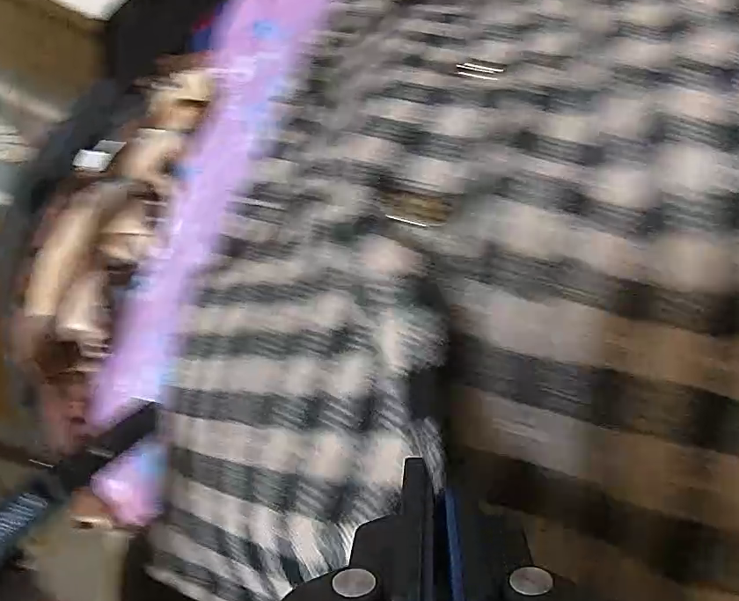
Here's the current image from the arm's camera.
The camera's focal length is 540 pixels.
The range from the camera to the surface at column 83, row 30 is 117.3 cm.
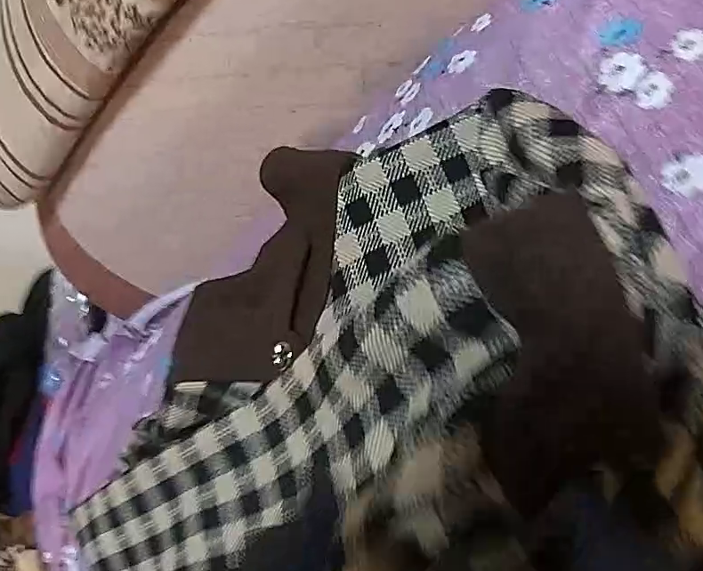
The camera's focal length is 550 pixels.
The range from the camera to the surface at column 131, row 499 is 29.9 cm.
